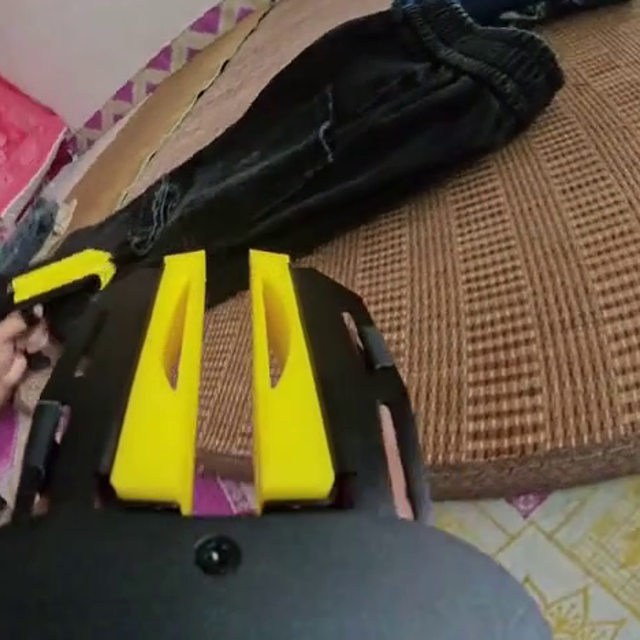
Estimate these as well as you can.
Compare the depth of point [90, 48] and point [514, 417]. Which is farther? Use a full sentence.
Ranking point [90, 48] and point [514, 417] by depth, the farther comes out as point [90, 48].
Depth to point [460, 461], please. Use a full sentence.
Point [460, 461] appears at a camera distance of 22 centimetres.
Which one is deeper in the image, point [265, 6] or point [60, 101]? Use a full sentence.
Comparing how far point [60, 101] and point [265, 6] are from the camera, the farther is point [60, 101].
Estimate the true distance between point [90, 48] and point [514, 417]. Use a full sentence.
Taking depth into account, point [90, 48] and point [514, 417] are 341 centimetres apart.
